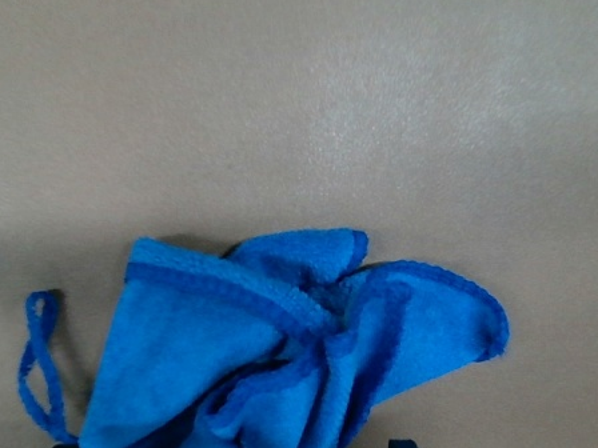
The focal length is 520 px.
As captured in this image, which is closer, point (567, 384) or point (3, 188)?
point (3, 188)

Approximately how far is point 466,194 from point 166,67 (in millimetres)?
106

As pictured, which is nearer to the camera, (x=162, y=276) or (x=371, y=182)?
(x=162, y=276)

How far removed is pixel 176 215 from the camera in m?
0.167

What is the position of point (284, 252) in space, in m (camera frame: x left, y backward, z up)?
(0.004, -0.160, -0.009)

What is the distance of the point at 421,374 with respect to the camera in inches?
6.53

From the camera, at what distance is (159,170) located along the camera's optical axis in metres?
0.165

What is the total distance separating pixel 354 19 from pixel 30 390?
0.530 feet

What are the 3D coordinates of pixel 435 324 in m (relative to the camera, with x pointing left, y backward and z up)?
(-0.044, -0.167, -0.033)

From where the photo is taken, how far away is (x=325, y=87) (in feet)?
0.556

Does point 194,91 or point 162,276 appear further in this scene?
point 194,91

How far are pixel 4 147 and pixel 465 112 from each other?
14.9cm

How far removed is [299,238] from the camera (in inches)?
6.44

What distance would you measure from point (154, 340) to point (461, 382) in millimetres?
107

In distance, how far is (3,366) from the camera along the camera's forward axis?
0.163 meters

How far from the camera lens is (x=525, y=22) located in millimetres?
175

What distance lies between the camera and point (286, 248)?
0.161 metres

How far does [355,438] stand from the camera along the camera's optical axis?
177 mm

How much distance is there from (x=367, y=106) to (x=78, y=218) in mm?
100

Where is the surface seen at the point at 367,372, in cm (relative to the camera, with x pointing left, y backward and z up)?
(-2.1, -15.7, -4.6)
